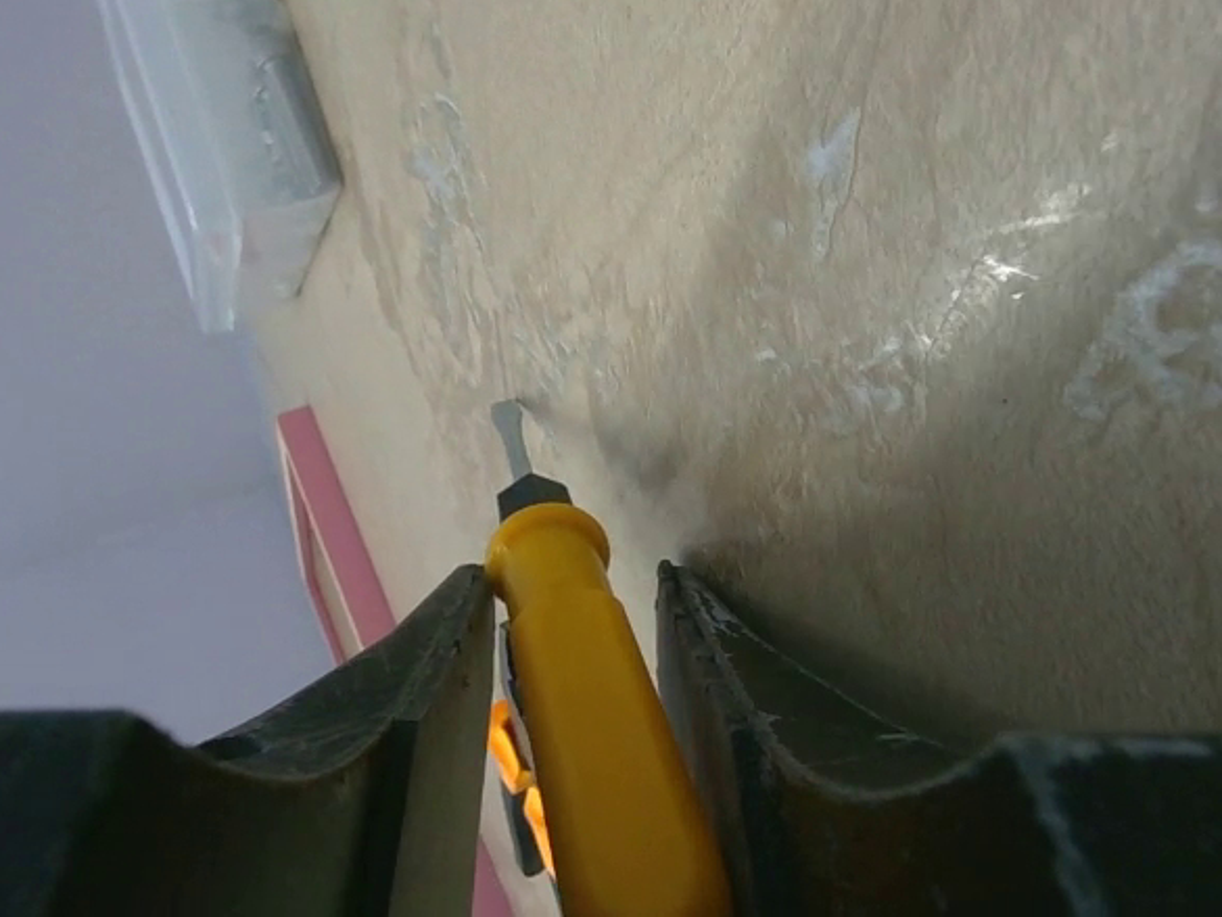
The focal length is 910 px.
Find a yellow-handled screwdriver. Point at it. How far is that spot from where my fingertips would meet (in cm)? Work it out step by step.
Where the fingertips would meet: pixel (580, 589), depth: about 14.8 cm
Yellow-handled screwdriver: pixel (598, 709), depth: about 10.5 cm
Forward = object depth - fingertip depth = 10.5 - 14.8 = -4.3 cm
Right of the fingertips: about 0.3 cm
Down from the fingertips: about 0.6 cm
Straight-line distance = sqrt(forward^2 + right^2 + down^2) = sqrt((-4.3)^2 + 0.3^2 + 0.6^2) = 4.4 cm
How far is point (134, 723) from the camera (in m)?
0.034
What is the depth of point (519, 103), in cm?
15.0
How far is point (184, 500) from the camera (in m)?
1.032
